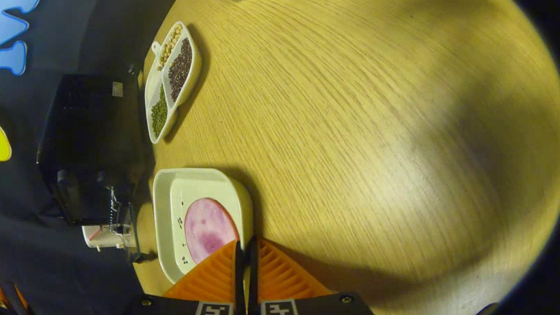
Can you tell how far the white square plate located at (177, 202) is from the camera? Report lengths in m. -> 0.213 metres.
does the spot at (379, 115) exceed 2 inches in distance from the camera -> Yes.
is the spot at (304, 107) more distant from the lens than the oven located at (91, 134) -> No.
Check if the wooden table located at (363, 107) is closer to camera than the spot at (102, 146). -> Yes.
